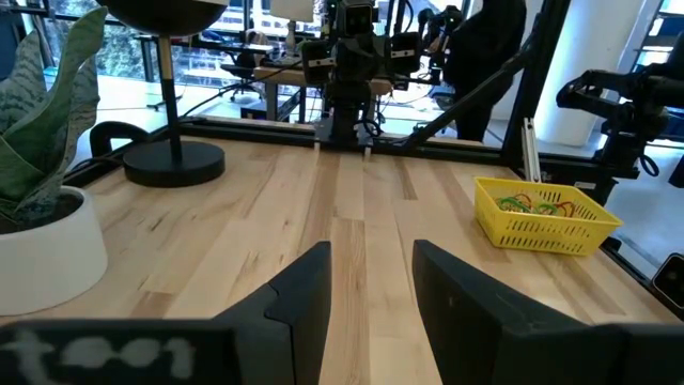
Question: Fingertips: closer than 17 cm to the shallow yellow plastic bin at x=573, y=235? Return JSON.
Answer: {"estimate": false}

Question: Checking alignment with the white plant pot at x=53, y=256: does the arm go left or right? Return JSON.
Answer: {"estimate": "left"}

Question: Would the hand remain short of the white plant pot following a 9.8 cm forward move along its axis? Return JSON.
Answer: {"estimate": true}

